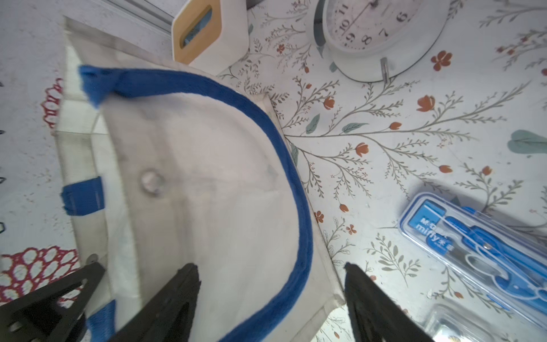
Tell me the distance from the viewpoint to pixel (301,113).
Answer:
29.6 cm
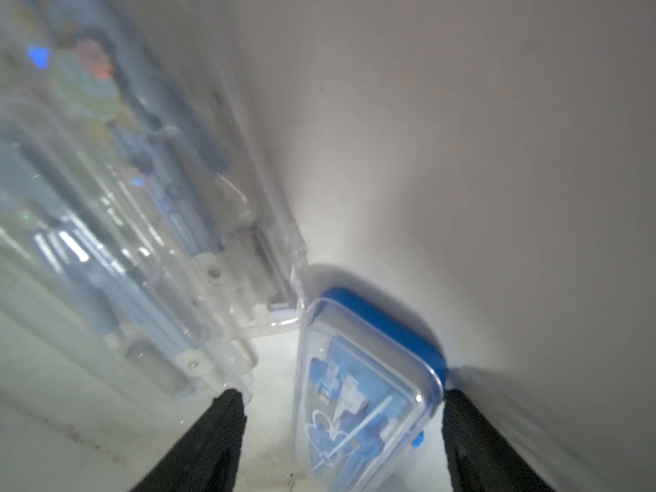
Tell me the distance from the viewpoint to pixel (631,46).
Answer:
3.8 cm
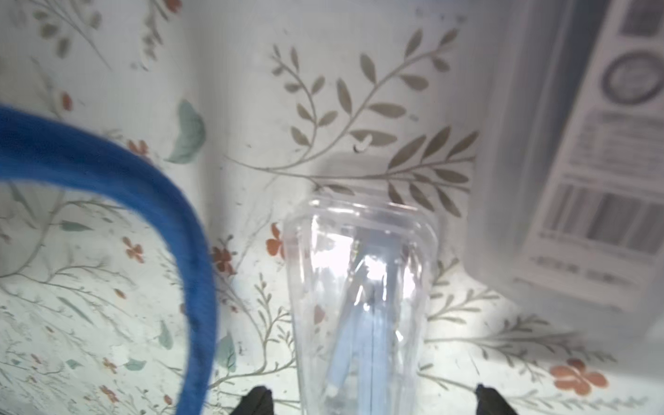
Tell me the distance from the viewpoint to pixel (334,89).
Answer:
9.1 cm
